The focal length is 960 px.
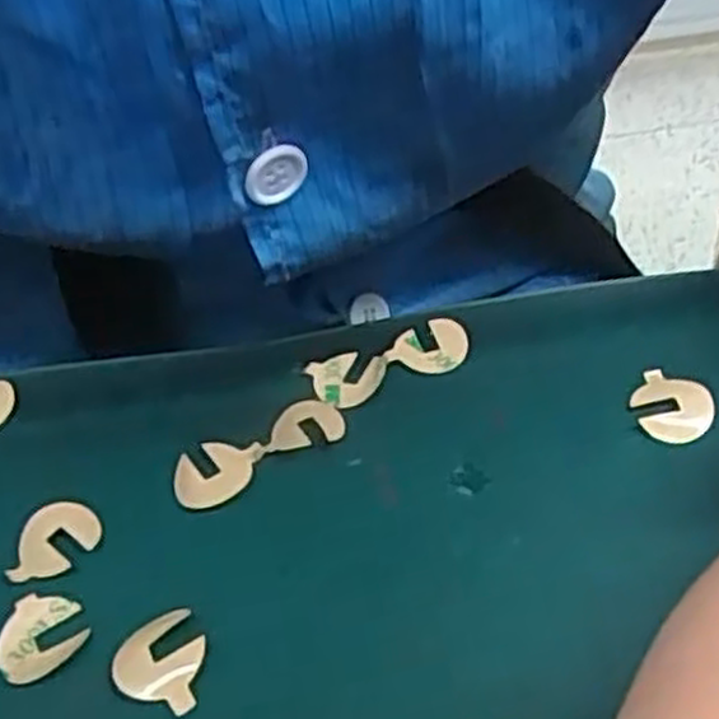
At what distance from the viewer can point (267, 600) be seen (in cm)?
19.3

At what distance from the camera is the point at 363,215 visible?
31.8 cm

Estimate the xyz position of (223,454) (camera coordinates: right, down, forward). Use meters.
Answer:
(-0.030, 0.021, 0.218)

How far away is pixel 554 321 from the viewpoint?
0.766ft

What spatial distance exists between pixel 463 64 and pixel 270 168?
0.063 metres

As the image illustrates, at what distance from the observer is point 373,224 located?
1.061ft

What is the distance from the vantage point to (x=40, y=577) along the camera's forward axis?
20.4cm

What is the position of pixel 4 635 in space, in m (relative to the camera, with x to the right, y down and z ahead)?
(-0.069, 0.054, 0.195)

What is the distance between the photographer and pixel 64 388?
0.241m

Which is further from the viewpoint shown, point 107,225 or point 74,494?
point 107,225

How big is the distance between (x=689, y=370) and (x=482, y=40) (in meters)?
0.117

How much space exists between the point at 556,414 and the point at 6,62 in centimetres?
16.9

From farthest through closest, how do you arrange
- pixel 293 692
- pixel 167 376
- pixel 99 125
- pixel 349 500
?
pixel 99 125 → pixel 167 376 → pixel 349 500 → pixel 293 692

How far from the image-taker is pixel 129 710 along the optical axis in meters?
0.181

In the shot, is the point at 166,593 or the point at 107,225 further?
the point at 107,225

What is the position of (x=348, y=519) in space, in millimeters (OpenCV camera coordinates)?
(-2, 34, 205)

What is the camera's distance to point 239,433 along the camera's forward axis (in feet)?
0.731

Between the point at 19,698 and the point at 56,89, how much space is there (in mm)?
156

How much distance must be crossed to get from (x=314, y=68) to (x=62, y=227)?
0.313 ft

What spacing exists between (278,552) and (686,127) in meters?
1.345

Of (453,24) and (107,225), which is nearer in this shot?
(453,24)

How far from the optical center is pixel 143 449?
223 millimetres

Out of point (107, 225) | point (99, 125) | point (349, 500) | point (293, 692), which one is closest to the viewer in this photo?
point (293, 692)
